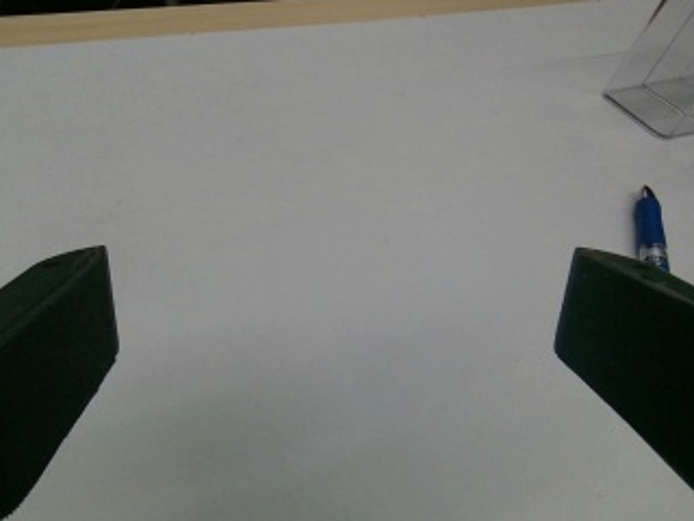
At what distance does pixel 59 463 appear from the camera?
0.475 ft

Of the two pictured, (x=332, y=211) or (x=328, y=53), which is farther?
(x=328, y=53)

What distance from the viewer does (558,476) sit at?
0.566 feet

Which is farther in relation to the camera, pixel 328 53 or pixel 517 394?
pixel 328 53

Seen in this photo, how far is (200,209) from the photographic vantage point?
0.742 feet

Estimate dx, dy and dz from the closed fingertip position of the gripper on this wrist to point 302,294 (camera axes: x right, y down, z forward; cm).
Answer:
(-2.0, 1.3, 9.1)

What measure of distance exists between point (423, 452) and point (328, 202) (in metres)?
0.128

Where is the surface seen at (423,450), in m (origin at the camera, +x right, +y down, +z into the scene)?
(0.027, 0.067, 0.170)

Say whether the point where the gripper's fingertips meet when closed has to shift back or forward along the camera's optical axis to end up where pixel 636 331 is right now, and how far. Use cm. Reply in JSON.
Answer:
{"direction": "back", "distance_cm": 2.8}

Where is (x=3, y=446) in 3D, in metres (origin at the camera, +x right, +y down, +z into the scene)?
(-0.045, 0.024, 0.057)

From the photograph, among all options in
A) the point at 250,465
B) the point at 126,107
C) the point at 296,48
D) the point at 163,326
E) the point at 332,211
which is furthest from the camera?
the point at 296,48

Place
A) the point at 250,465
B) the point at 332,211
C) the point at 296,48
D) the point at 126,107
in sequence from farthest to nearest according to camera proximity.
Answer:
the point at 296,48
the point at 126,107
the point at 332,211
the point at 250,465

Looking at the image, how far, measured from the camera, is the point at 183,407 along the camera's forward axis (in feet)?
0.537

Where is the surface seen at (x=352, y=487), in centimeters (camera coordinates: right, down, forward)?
(0.1, 7.6, 15.7)

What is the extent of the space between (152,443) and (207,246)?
90 millimetres

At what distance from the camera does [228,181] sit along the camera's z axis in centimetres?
24.2

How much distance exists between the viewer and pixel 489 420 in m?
0.182

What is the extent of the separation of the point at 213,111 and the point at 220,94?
0.021 meters

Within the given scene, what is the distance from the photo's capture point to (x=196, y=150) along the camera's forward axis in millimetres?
254

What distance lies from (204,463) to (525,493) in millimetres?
110

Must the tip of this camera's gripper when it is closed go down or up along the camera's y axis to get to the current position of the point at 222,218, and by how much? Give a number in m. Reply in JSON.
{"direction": "up", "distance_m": 0.023}

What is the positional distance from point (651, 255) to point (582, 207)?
1.78 inches

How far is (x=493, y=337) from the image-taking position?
0.206 metres

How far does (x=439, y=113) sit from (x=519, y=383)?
19.0cm

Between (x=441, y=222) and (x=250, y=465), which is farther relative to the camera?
(x=441, y=222)

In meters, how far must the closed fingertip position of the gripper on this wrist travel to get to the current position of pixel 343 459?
0.083

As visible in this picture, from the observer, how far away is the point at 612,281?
88 millimetres
